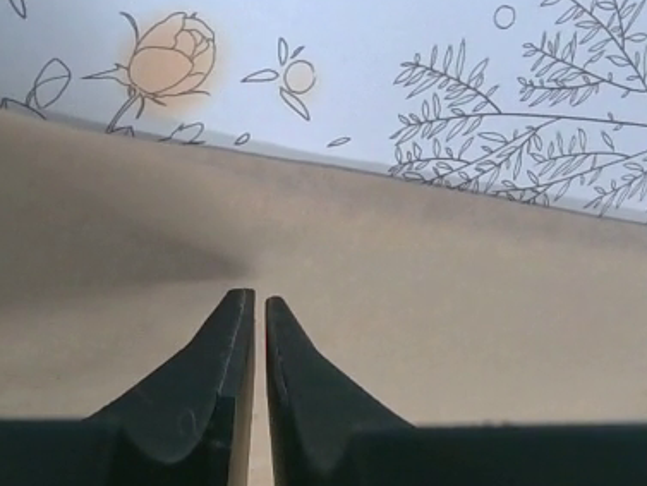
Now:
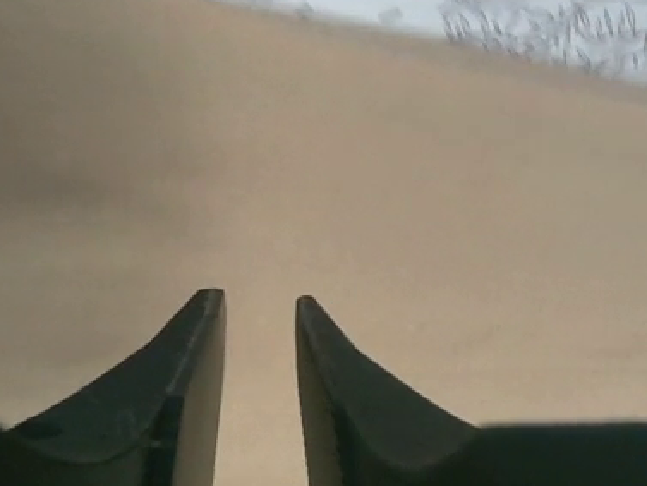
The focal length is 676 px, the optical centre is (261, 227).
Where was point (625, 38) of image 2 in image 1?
[575, 160]
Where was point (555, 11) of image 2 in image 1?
[509, 135]
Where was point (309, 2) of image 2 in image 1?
[250, 132]
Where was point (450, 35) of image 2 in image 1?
[401, 162]
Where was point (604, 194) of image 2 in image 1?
[539, 305]
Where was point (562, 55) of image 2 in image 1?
[511, 178]
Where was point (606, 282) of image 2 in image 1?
[532, 382]
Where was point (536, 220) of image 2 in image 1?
[471, 333]
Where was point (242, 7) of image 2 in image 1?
[173, 140]
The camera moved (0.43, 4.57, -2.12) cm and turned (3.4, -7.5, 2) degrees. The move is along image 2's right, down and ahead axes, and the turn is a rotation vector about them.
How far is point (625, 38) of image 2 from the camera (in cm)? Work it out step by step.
In image 1: (575, 160)
Lens distortion: small
With the camera's turn undone = (575, 160) rotated by (-3.4, 7.5, -2) degrees = (686, 184)
Disparity in y = 184 - 38 = 146 px
Pixels from centre = 184 - 227 = -43 px
Depth = (focal length * move down - pixels from centre * move ahead) / disparity = (676 * 4.57 - (-43) * (-2.12)) / 146 = (3089.32 - 91.16) / 146 = 2998.16 / 146 = 20.5 cm
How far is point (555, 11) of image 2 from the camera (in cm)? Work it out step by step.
In image 1: (509, 135)
Lens distortion: small
With the camera's turn undone = (509, 135) rotated by (-3.4, 7.5, -2) degrees = (610, 161)
Disparity in y = 161 - 11 = 150 px
Pixels from centre = 161 - 227 = -66 px
Depth = (focal length * move down - pixels from centre * move ahead) / disparity = (676 * 4.57 - (-66) * (-2.12)) / 150 = (3089.32 - 139.92) / 150 = 2949.4 / 150 = 19.7 cm
